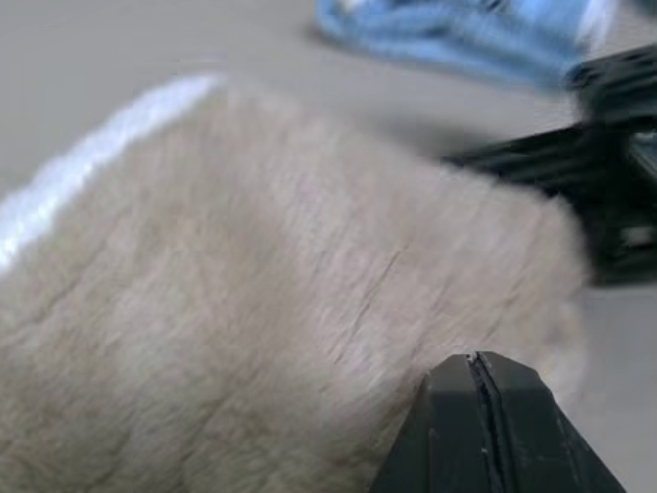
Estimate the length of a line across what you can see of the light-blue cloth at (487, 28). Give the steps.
Actual size ≈ 15.5 cm
Endpoints: (316, 28), (607, 28)
Size in pixels = 607 - 316 = 291 px
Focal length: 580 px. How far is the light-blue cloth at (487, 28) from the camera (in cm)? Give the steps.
Distance from the camera = focal length × actual size / size in pixels = 580 × 15.5 / 291 = 30.9 cm
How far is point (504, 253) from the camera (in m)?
0.138
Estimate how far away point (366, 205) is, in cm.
12.7
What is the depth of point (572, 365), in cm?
14.4
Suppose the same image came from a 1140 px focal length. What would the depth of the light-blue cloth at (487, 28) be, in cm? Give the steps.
Distance from the camera = focal length × actual size / size in pixels = 1140 × 15.5 / 291 = 60.7 cm
